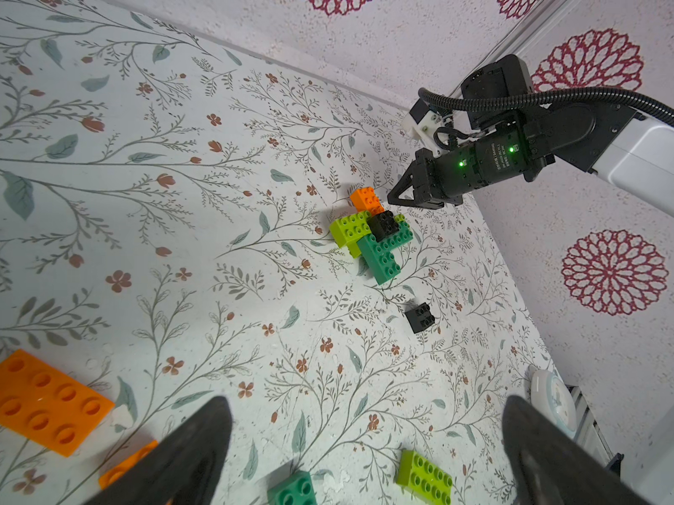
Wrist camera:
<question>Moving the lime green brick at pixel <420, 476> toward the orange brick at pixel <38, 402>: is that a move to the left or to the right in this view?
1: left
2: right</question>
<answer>1</answer>
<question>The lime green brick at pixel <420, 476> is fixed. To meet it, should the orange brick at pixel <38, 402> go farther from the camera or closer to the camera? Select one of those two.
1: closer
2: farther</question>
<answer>2</answer>
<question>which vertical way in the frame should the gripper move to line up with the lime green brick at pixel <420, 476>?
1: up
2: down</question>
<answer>2</answer>
